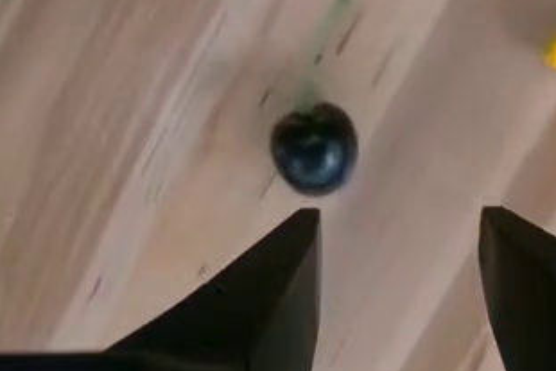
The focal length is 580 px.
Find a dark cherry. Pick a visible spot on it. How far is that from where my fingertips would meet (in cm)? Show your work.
Where the fingertips would meet: at (409, 230), depth ≈ 10.9 cm
Dark cherry: at (312, 133), depth ≈ 15.2 cm
Forward = object depth − fingertip depth = 15.2 − 10.9 = 4.3 cm
Right of the fingertips ≈ -2.1 cm
Down from the fingertips ≈ -1.8 cm
Total distance = √(forward² + right² + down²) = √(4.3² + (-2.1)² + (-1.8)²) = 5.1 cm
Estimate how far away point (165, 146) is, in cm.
17.0
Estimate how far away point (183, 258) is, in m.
0.18
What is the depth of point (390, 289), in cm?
18.0
